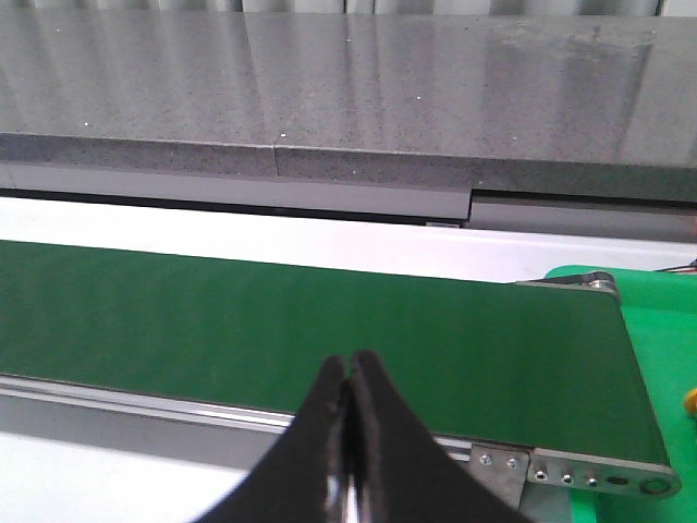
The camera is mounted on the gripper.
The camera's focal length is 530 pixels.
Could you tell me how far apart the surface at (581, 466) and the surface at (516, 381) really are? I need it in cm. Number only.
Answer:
6.2
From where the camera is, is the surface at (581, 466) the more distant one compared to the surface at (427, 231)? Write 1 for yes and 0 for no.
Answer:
0
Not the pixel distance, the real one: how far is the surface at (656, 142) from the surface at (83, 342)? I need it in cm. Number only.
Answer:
56.3
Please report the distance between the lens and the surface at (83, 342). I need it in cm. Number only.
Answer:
39.1
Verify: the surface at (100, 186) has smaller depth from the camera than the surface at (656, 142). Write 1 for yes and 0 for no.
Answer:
0
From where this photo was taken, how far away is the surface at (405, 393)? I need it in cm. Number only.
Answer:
34.7
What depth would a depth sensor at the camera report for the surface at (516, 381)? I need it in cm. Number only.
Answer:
35.0
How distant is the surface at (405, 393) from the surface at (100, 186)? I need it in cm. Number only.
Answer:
51.0
